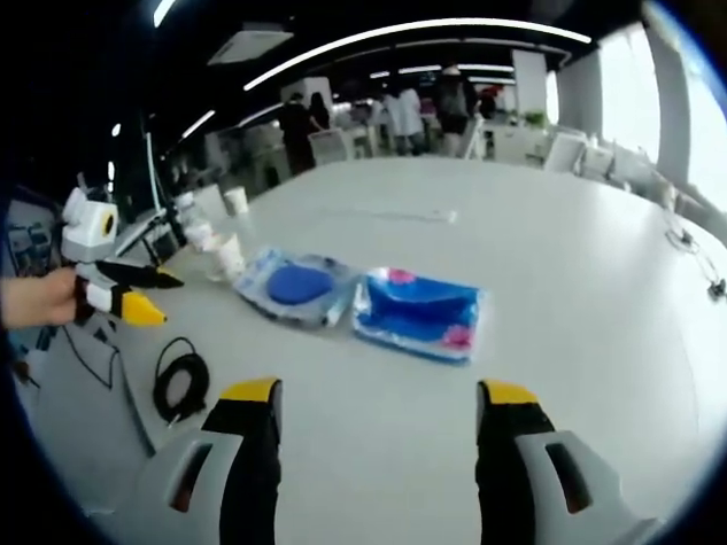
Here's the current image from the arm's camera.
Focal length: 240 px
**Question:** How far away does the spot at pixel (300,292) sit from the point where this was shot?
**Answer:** 32.3 cm

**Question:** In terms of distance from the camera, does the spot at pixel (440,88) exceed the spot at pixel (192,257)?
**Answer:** yep

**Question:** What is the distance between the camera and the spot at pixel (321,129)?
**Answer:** 281.5 cm

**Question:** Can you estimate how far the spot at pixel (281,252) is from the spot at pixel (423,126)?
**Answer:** 276.6 cm

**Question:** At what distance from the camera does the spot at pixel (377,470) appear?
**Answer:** 14.2 cm

